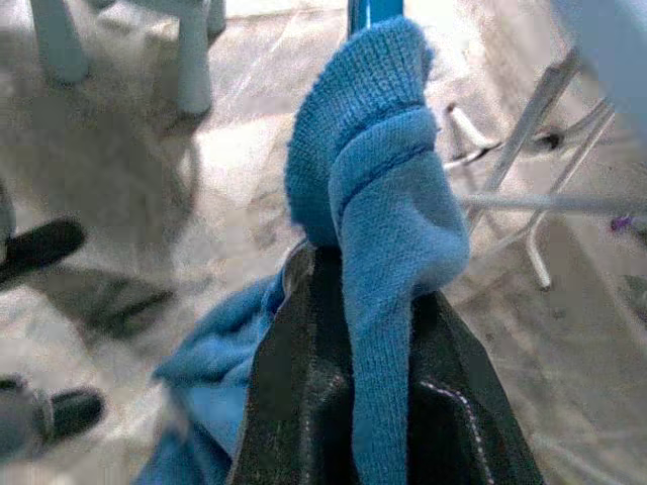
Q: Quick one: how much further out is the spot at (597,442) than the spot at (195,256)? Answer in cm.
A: about 18 cm
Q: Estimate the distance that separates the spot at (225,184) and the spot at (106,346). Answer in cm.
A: about 39 cm
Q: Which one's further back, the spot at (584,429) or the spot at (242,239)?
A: the spot at (584,429)
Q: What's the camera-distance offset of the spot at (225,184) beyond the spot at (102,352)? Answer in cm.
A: about 17 cm
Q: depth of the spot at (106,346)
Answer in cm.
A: about 72 cm
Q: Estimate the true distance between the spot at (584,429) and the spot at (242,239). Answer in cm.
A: about 94 cm
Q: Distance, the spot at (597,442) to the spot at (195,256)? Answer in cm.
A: about 105 cm
